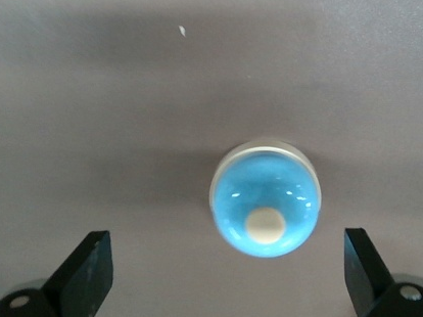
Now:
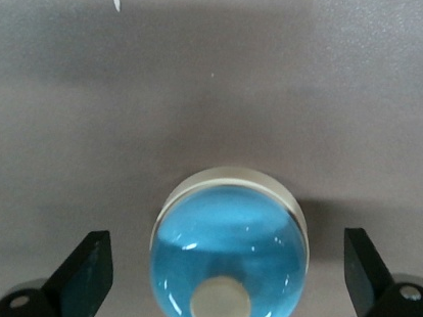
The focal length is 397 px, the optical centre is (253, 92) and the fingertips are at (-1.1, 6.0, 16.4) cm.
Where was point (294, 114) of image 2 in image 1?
[306, 100]
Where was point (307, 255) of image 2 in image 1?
[318, 195]
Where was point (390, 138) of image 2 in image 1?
[374, 116]
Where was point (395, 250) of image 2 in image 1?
[380, 194]
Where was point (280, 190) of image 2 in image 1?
[298, 154]
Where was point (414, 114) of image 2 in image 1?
[389, 98]
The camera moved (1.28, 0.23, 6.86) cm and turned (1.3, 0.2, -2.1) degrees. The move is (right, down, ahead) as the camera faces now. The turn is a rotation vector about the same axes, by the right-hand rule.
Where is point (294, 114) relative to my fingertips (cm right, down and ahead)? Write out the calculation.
Match in image 1: (306, 100)
Lens distortion: small
Corrected for the turn = (306, 100) rotated by (-1.3, -0.2, 2.1) degrees = (304, 111)
Parallax in x = 304 - 294 = 10 px
Pixels from centre = 304 - 253 = 51 px
Depth = (focal length * move right - pixels from centre * move ahead) / parallax = (397 * 1.28 - 51 * 6.86) / 10 = (508.16 - 349.86) / 10 = 158.3 / 10 = 15.8 cm
Right of the camera = (x - centre x) * depth / focal length = (294 - 253) * 15.8 / 397 = 1.6 cm
Down from the camera = (y - centre y) * depth / focal length = (114 - 92) * 15.8 / 397 = 0.9 cm
Offset = (right, down, depth) - fingertips = (1.6, 0.9, 15.8) - (-1.1, 6.0, 16.4) = (2.7, -5.1, -0.6) cm
Between the fingers? no
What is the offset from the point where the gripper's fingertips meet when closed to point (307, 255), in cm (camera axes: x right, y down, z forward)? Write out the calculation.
Match in image 1: (318, 195)
Lens distortion: small
Corrected for the turn = (318, 195) rotated by (-1.3, -0.2, 2.1) degrees = (313, 207)
Parallax in y = 207 - 255 = -48 px
Pixels from centre = 207 - 92 = 115 px
Depth = (focal length * move down - pixels from centre * move ahead) / parallax = (397 * 0.23 - 115 * 6.86) / (-48) = (91.31 - 788.9) / (-48) = -697.59 / (-48) = 14.5 cm
Right of the camera = (x - centre x) * depth / focal length = (307 - 253) * 14.5 / 397 = 2.0 cm
Down from the camera = (y - centre y) * depth / focal length = (255 - 92) * 14.5 / 397 = 6.0 cm
Offset = (right, down, depth) - fingertips = (2.0, 6.0, 14.5) - (-1.1, 6.0, 16.4) = (3.1, 0.0, -1.9) cm
Between the fingers? maybe
